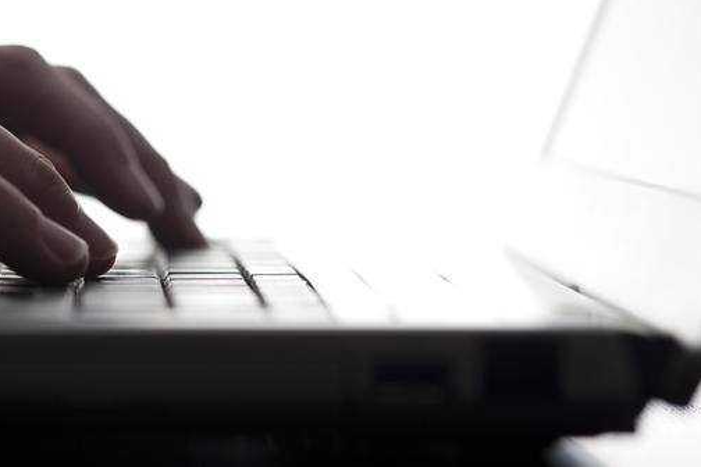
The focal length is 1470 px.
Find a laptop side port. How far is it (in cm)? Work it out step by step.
Position in the image: (520, 370)
Opposite edges: (483, 367), (558, 373)
Size in the image = √((558 − 483)² + (373 − 367)²) = 75 px
Physical size ≈ 1.3 cm
Depth = focal length × physical size / size in the image = 1470 × 1.3 / 75 = 25.5 cm
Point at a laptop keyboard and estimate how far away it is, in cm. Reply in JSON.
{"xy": [88, 298], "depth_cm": 30.5}
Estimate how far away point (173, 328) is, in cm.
24.6
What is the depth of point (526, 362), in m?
0.26
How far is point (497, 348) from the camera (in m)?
0.26
